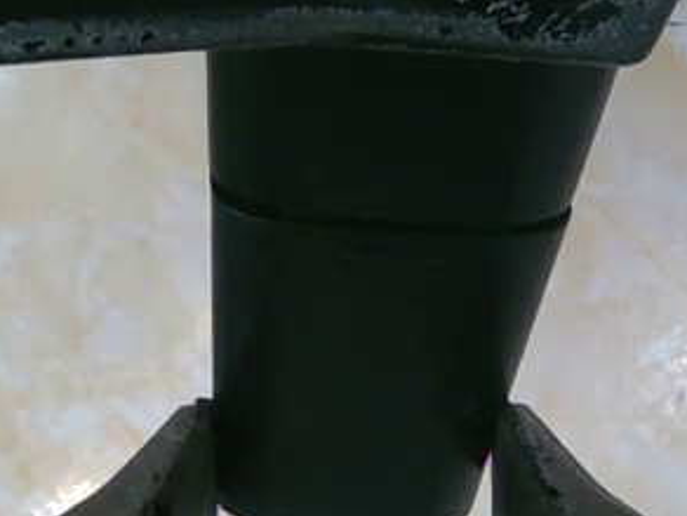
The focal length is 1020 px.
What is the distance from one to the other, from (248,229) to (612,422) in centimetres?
20.0

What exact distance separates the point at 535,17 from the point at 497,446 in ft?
0.214

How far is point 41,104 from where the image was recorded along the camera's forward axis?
0.304 m

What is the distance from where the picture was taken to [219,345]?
127mm

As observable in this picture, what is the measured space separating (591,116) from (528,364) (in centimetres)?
19.2

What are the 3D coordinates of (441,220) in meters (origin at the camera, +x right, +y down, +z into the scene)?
(0.010, -0.004, 0.108)

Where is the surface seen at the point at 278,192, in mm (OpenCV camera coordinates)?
(-7, -7, 107)

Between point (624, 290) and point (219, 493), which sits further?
point (624, 290)

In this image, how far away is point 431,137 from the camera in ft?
0.330

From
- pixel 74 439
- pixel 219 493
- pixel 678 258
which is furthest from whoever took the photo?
pixel 74 439

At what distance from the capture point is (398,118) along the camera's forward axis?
9.9cm

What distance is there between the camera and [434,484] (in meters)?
0.137

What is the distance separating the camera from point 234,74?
10.0cm

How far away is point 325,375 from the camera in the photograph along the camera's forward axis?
124 mm

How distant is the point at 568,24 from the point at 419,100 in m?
0.022

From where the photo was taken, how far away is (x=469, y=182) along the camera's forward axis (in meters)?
0.104

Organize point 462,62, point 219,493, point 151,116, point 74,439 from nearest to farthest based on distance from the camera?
point 462,62, point 219,493, point 151,116, point 74,439

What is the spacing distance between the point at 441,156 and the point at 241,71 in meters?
0.021

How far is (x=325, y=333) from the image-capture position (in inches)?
4.71

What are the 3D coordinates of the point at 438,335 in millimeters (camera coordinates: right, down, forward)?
(11, 9, 119)

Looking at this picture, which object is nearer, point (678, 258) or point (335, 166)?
point (335, 166)

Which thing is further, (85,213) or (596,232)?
(85,213)

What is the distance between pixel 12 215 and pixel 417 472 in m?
0.215
